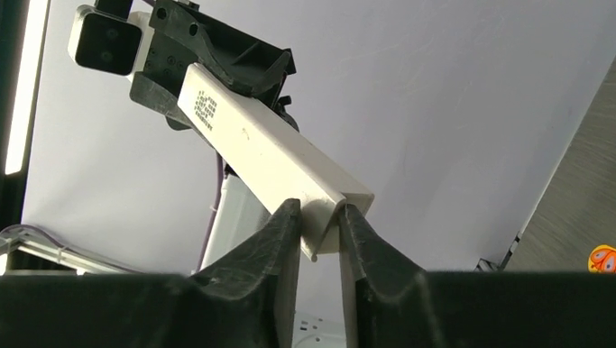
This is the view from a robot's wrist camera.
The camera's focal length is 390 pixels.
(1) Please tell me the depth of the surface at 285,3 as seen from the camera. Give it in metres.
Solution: Roughly 0.680 metres.
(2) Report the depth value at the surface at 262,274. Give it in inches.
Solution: Roughly 3.2 inches.
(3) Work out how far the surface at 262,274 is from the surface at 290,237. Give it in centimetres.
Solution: Roughly 2.9 centimetres.
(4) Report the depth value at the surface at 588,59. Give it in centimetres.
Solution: Roughly 64.0 centimetres.
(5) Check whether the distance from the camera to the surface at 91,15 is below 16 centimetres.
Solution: No.
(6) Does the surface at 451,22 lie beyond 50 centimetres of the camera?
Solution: Yes.
